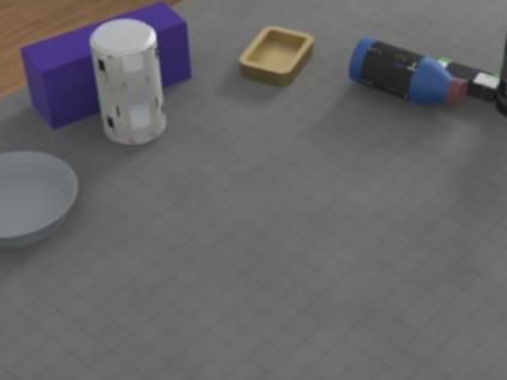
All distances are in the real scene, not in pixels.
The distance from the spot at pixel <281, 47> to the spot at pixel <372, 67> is 139 mm.
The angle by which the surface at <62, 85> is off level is 90 deg.
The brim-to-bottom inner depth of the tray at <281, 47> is 12 mm.
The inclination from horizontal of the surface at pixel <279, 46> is 2 deg.
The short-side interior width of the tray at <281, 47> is 49 mm.
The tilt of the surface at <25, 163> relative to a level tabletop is 62 deg.
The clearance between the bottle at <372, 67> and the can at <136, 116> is 216 mm.
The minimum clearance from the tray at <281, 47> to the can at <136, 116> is 118 mm.
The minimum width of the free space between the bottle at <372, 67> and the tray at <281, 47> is 64 mm.
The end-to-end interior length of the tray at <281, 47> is 73 mm.
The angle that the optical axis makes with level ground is 42 deg.
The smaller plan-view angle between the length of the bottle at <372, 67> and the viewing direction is 55 deg.
